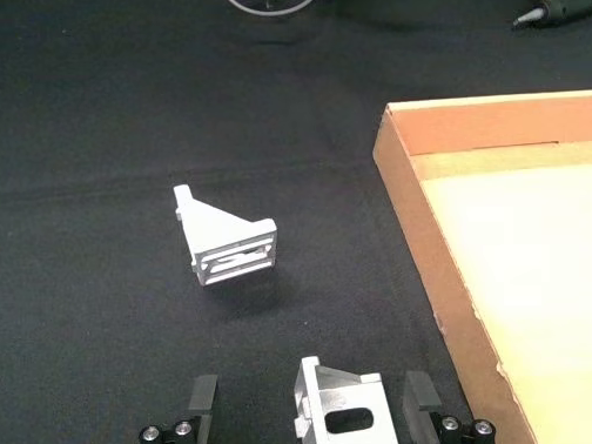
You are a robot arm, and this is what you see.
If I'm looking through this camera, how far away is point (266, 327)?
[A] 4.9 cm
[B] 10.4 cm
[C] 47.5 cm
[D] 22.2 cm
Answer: [D]
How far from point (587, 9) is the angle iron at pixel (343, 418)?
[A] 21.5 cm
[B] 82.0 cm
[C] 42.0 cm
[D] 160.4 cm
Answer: [C]
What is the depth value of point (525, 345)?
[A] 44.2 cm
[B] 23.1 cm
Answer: [B]
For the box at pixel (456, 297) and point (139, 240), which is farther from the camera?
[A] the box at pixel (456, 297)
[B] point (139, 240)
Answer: [B]
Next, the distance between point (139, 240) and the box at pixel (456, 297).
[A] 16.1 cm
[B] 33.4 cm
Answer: [A]
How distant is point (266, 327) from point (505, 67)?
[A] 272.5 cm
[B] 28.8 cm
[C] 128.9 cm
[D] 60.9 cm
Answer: [B]
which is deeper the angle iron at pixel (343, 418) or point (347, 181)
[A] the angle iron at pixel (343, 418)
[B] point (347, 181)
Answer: [B]
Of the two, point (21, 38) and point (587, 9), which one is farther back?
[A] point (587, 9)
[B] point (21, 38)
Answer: [A]
